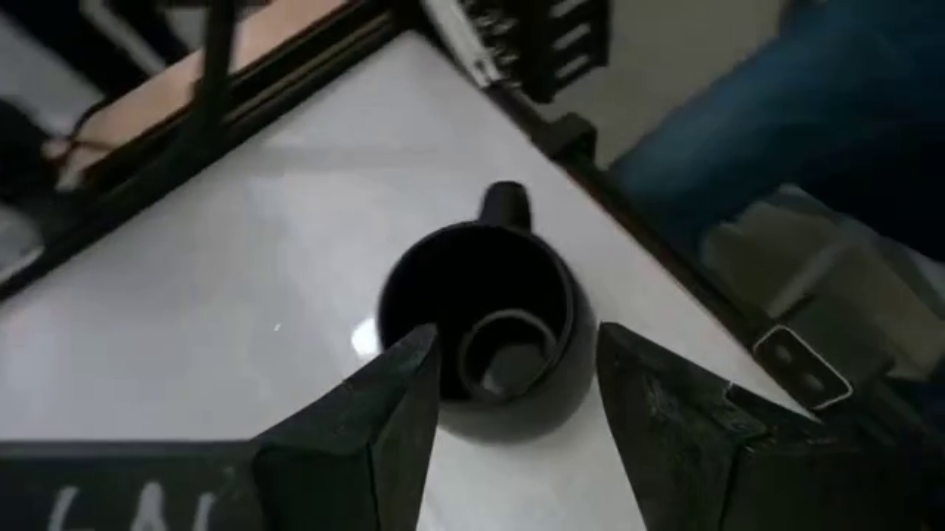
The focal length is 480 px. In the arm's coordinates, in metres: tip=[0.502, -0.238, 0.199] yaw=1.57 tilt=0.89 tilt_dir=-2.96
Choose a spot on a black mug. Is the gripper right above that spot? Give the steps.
Black mug: pixel (480, 332)
Spot straight below the gripper: (567, 467)
Gap right in the image ≈ -0.045 m
Gap up in the image ≈ 0.077 m
Image right, in the arm's axes = (cos(yaw), sin(yaw)) = (cos(1.57), sin(1.57)) = (0.001, 1.000)
Image up, in the arm's axes = (-sin(yaw), cos(yaw)) = (-1.000, 0.001)
Move = gap right * image right + gap up * image up = -0.045 * (0.001, 1.000) + 0.077 * (-1.000, 0.001) = (-0.077, -0.045) m
New position = tip + move = (0.502, -0.238) + (-0.077, -0.045) = (0.425, -0.283) m
Distance to move = sqrt((-0.077)^2 + (-0.045)^2) = 0.089 m
Lined up (within 0.02 m)? 0.089 >= 0.02, so no
